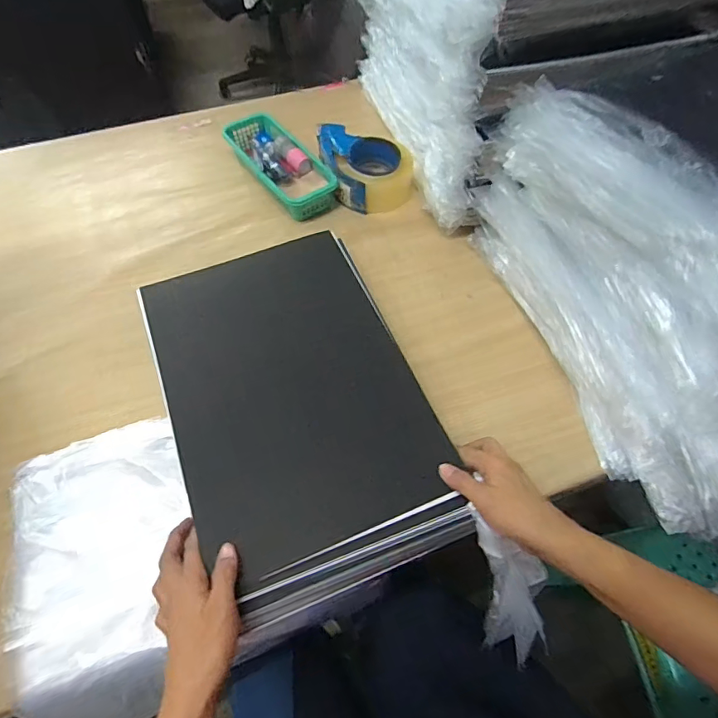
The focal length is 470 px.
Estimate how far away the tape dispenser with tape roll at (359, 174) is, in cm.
70.5
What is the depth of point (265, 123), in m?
0.681
